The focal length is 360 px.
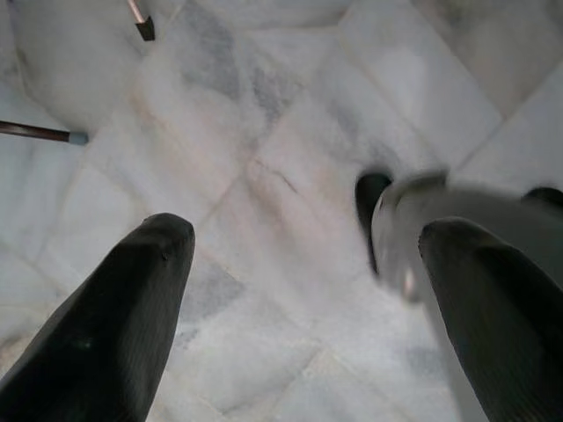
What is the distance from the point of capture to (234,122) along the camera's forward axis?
628 millimetres

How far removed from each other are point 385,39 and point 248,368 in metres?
0.64

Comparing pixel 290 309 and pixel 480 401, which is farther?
pixel 290 309

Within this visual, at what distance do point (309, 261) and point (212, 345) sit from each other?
254mm

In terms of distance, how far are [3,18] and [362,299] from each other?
867 mm

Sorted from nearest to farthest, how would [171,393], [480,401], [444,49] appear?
[480,401] → [444,49] → [171,393]

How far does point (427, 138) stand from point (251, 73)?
31.8 centimetres

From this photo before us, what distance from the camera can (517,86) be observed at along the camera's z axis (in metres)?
0.56

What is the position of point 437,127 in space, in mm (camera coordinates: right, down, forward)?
(250, -137, 582)

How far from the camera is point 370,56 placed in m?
0.58

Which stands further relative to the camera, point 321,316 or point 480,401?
point 321,316

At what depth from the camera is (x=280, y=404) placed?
0.68 m

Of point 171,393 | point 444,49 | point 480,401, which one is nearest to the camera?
point 480,401

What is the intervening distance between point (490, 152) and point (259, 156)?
384 mm

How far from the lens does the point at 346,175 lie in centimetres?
61.1

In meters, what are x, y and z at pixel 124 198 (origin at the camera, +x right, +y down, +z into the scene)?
(-0.307, -0.023, 0.675)

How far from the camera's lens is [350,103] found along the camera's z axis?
59.7 cm

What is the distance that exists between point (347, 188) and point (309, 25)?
0.28 m

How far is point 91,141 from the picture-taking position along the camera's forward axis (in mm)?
673

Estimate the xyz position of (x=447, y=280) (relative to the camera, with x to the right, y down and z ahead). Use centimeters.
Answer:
(4.0, 1.7, 8.8)

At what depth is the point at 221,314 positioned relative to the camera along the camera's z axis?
0.67m

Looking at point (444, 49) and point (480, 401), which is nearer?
point (480, 401)

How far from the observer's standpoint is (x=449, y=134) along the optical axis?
1.906 ft
